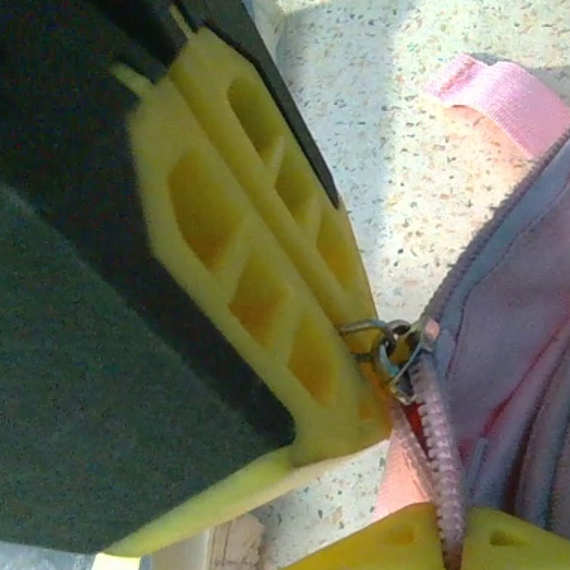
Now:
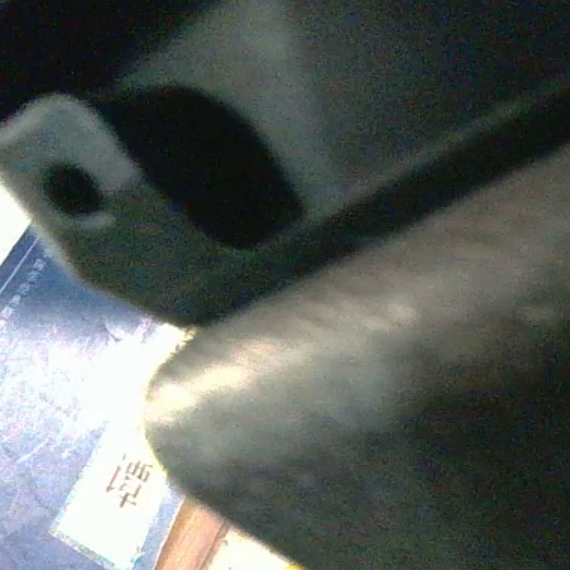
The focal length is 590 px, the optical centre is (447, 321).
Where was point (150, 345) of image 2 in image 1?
out of view
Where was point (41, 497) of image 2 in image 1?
out of view
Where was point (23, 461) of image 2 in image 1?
out of view
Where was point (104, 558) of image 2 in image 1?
out of view
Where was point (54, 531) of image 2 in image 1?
out of view
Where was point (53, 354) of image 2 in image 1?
out of view
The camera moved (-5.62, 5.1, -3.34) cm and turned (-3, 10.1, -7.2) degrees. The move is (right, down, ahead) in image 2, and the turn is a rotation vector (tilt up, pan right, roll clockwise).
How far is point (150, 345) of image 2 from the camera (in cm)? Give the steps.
Match in image 1: out of view, so can't triangulate
Depth by eye: about 20.5 cm
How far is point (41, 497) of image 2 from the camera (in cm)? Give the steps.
Match in image 1: out of view, so can't triangulate
Depth by eye: about 19.3 cm
